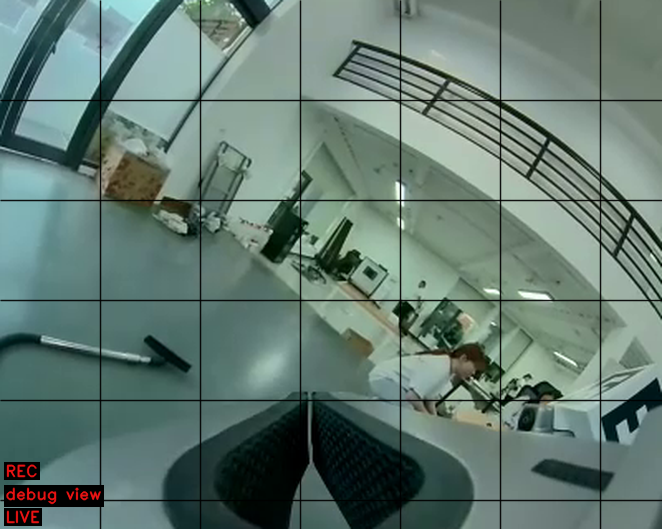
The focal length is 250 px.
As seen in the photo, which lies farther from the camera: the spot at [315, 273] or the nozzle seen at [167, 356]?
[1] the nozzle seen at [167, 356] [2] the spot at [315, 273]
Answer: 2
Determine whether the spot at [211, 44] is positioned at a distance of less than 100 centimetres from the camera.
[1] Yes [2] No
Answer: 2
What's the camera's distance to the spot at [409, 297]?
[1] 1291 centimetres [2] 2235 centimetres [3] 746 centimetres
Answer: 3
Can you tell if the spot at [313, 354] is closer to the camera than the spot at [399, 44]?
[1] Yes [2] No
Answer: 1
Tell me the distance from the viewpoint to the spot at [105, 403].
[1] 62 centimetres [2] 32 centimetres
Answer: 1
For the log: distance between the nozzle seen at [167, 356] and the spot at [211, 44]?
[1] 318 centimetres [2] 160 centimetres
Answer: 1
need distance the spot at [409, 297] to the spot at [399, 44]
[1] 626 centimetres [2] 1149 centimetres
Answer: 1
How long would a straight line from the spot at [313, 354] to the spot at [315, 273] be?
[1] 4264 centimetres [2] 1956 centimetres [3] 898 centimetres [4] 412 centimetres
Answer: 4
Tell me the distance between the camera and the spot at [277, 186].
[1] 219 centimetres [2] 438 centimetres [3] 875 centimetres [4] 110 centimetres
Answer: 2
